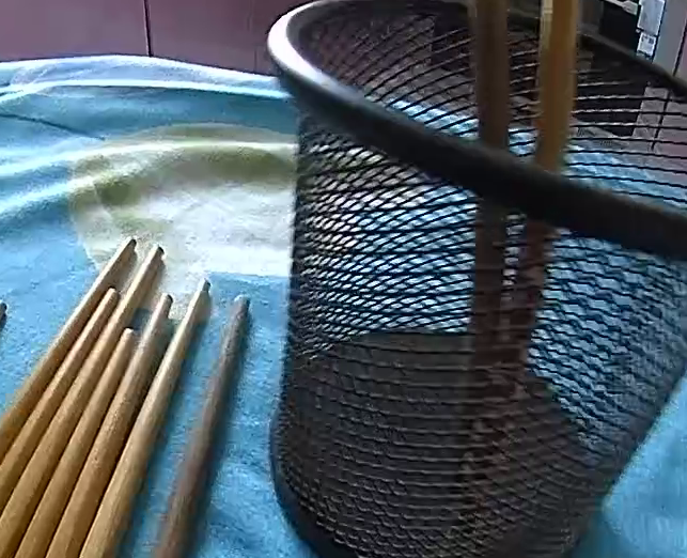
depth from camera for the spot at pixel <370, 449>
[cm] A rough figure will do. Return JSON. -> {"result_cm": 11}
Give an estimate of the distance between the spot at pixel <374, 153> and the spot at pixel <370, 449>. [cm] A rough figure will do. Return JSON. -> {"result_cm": 5}
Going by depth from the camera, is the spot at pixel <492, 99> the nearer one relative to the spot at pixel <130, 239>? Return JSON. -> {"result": true}
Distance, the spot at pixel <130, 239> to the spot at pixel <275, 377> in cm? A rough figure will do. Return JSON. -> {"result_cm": 8}
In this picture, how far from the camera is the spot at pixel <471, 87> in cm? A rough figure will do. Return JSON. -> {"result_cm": 13}
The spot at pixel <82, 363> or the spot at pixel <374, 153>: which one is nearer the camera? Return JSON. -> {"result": "spot at pixel <374, 153>"}
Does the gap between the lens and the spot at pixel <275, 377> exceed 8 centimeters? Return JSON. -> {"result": true}
